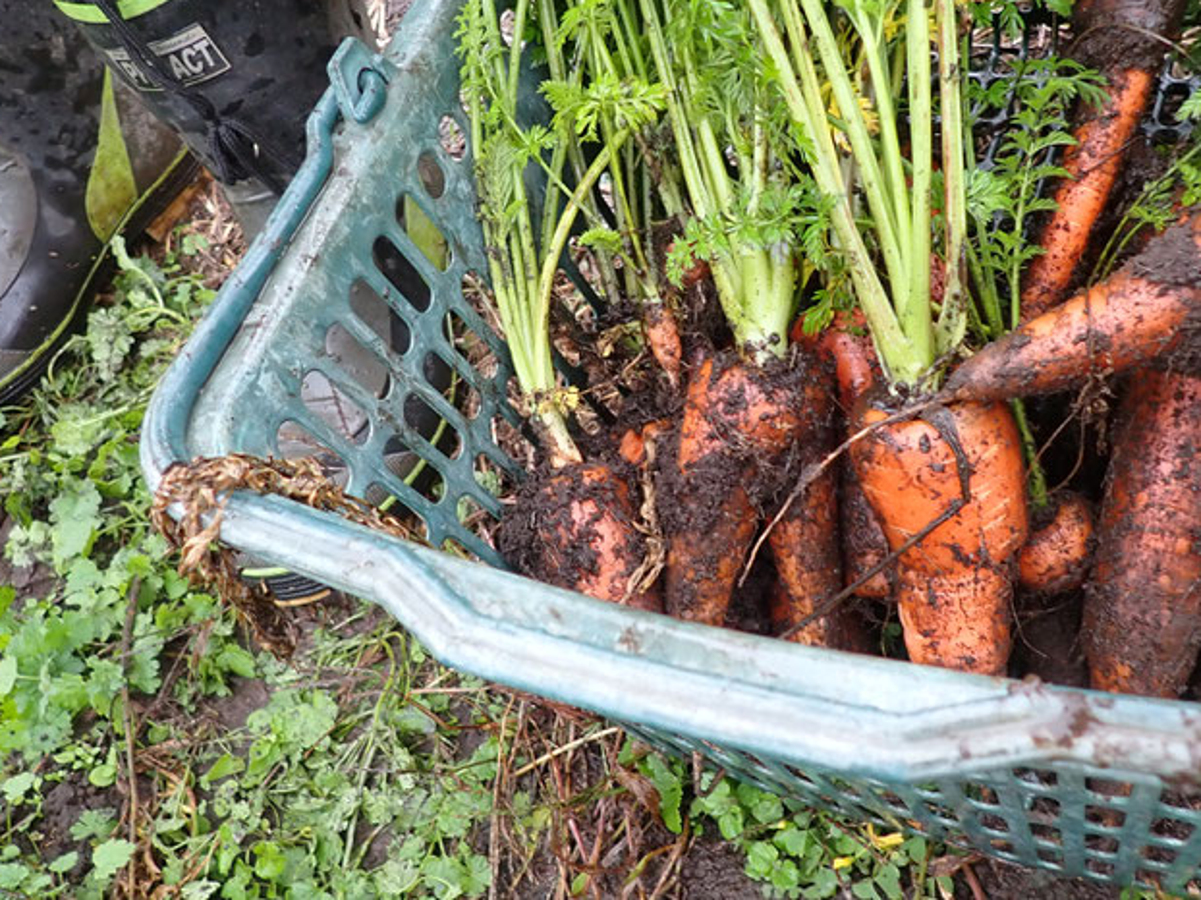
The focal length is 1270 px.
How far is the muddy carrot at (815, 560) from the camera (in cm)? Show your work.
Opposite edges: (824, 473), (846, 650)
Real span ~ 6.6 cm
Span in the image = sqrt((846 - 824)**2 + (650 - 473)**2) = 178 px
Distance from the camera = focal length * real span / span in the image = 1270 * 6.6 / 178 = 47.1 cm
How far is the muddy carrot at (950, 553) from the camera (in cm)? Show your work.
Opposite edges: (959, 402), (959, 670)
Real span ~ 9.1 cm
Span in the image = 670 - 402 = 268 px
Distance from the camera = focal length * real span / span in the image = 1270 * 9.1 / 268 = 43.1 cm
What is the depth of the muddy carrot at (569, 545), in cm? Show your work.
Opposite edges: (497, 535), (645, 535)
Real span ~ 5.4 cm
Span in the image = 645 - 497 = 148 px
Distance from the camera = focal length * real span / span in the image = 1270 * 5.4 / 148 = 46.3 cm
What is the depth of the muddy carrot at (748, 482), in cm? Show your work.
Opposite edges: (718, 354), (725, 625)
Real span ~ 9.8 cm
Span in the image = sqrt((725 - 718)**2 + (625 - 354)**2) = 271 px
Distance from the camera = focal length * real span / span in the image = 1270 * 9.8 / 271 = 45.9 cm
